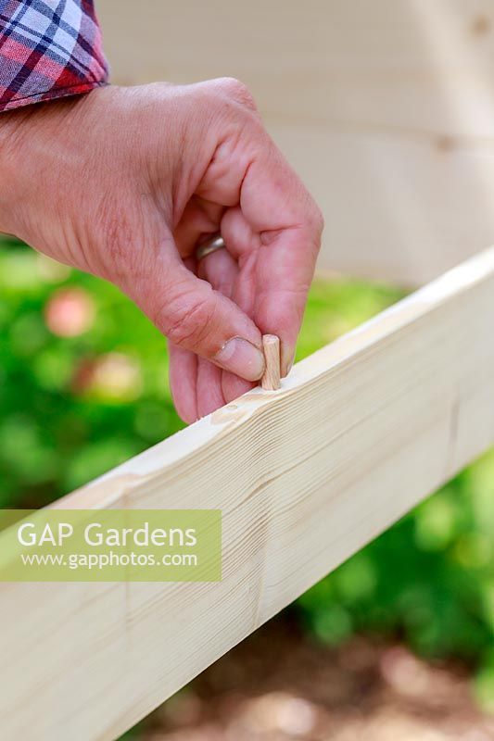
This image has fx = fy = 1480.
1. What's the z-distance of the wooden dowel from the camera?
about 22.1 inches
